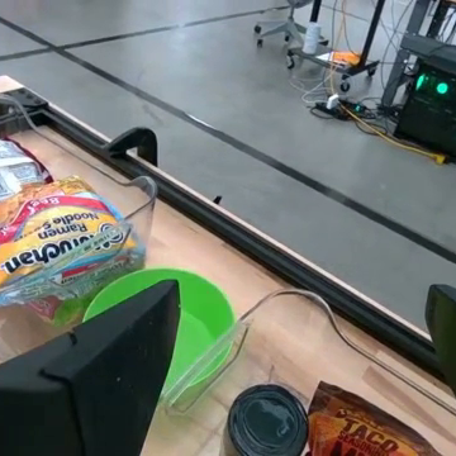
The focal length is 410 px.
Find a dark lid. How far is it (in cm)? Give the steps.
Pixel: (267, 418)
Endpoints: (227, 419), (307, 419)
Size in the image = 307 - 227 = 80 px
Physical size ≈ 4.3 cm
Distance from the camera = focal length · physical size / size in the image = 410 · 4.3 / 80 = 22.0 cm
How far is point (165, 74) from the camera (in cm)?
306.7
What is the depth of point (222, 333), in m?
0.362
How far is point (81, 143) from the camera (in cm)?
56.8
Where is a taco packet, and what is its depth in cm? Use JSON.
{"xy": [369, 432], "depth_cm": 24.6}
